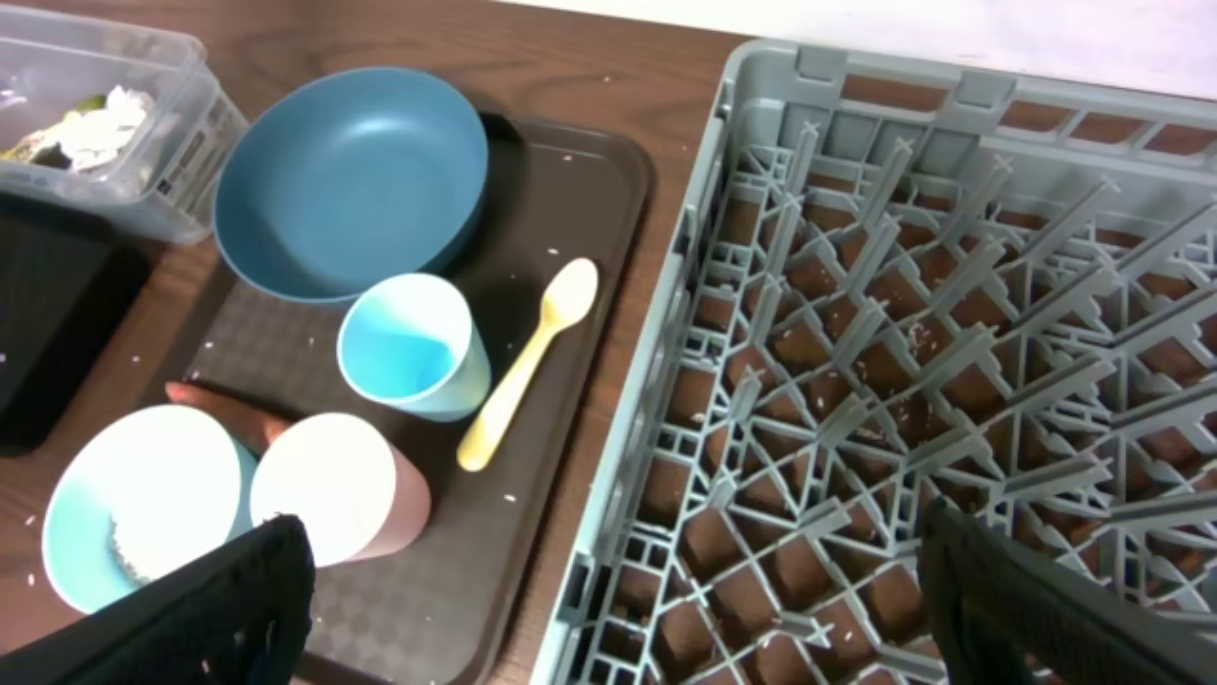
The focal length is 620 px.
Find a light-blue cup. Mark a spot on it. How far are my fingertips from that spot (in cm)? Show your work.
Where the fingertips would meet: pixel (601, 566), depth ≈ 9.5 cm
Light-blue cup: pixel (411, 352), depth ≈ 38.4 cm
Ahead = object depth − fingertip depth = 38.4 − 9.5 = 28.9 cm
Right of the fingertips ≈ -11.9 cm
Down from the fingertips ≈ -2.6 cm
Straight-line distance = √(ahead² + right² + down²) = √(28.9² + (-11.9)² + (-2.6)²) = 31.4 cm
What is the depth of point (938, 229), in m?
0.42
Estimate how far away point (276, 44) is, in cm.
56.8
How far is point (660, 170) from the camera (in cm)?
46.8
